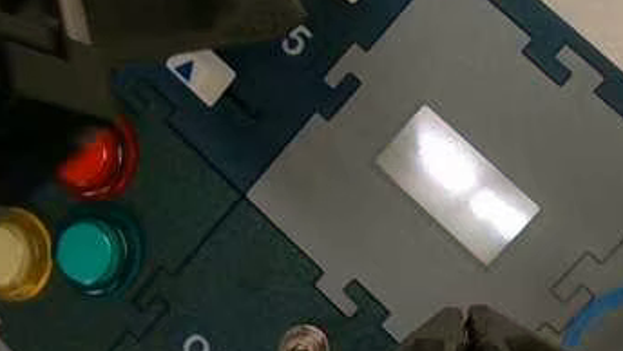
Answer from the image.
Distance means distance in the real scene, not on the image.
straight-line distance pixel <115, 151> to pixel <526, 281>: 14.2 cm.
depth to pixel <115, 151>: 26.8 cm.
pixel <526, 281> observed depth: 23.1 cm.
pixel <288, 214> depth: 25.5 cm.
